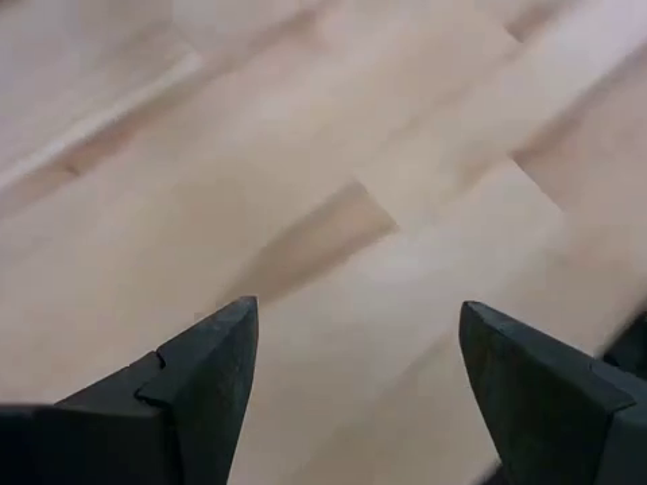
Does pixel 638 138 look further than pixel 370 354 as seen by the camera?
Yes

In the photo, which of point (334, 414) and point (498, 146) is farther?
point (498, 146)

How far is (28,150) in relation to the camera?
0.20 meters

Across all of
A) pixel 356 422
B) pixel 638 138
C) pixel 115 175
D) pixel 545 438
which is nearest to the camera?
pixel 545 438

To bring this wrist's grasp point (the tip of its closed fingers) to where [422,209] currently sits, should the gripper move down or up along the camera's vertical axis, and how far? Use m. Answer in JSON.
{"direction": "up", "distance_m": 0.036}

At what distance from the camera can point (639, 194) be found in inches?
8.60

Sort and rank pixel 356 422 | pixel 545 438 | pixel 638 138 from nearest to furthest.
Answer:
pixel 545 438
pixel 356 422
pixel 638 138

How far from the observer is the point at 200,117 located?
213mm

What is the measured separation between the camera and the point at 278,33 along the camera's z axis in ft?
0.76

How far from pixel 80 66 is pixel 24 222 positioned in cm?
8.3

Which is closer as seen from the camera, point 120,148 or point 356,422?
point 356,422

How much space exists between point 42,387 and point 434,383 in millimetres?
161

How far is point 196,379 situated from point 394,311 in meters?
0.14

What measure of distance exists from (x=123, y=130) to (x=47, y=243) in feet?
0.20

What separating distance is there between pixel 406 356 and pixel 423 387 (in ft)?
0.05

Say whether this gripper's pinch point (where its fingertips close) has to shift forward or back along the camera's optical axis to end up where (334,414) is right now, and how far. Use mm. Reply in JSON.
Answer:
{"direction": "forward", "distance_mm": 70}

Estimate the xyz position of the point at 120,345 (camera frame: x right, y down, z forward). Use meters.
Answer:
(-0.084, 0.043, 0.180)

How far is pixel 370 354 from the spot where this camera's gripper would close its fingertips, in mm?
83

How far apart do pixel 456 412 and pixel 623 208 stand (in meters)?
0.13

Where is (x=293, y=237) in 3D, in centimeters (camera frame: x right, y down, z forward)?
(-1.4, -0.2, 19.9)

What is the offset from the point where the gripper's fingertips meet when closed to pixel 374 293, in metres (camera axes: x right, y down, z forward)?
(0.012, 0.003, 0.085)

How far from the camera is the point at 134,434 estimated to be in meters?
0.05

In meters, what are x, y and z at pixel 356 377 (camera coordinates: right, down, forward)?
(0.014, 0.057, 0.184)

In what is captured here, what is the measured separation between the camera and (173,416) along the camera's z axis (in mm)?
60

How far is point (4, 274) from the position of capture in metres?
0.18

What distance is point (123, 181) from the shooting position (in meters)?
0.20

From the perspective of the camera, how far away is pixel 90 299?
185 mm
